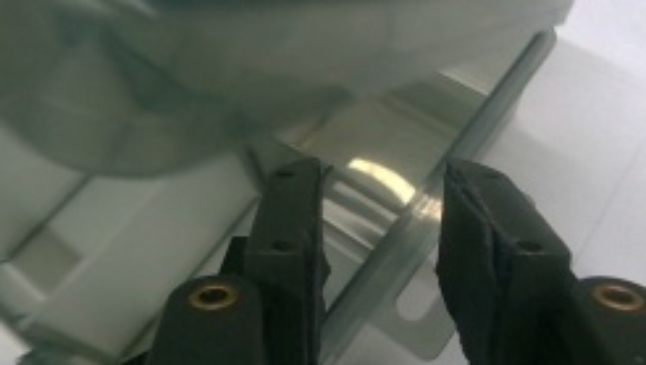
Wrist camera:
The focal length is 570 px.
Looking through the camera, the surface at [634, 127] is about 16.3cm away.
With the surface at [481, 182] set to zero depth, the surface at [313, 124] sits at 8.5cm.
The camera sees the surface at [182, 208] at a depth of 14.0cm.
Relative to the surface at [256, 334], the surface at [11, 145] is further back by 8.4cm.
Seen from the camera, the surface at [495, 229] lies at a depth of 7.7cm.
